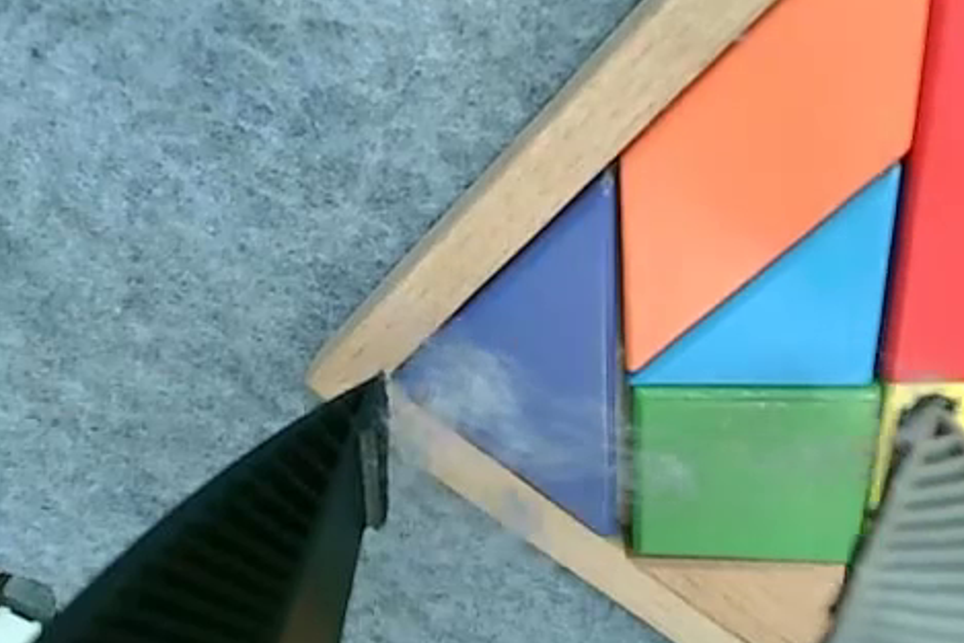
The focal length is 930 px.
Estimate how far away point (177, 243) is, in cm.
14.8
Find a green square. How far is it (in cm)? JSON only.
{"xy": [749, 467], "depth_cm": 14.6}
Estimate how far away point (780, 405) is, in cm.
13.9
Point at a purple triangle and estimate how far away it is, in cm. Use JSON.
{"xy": [543, 364], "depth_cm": 14.2}
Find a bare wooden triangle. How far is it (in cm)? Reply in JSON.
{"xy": [769, 602], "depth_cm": 16.2}
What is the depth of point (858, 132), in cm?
11.8
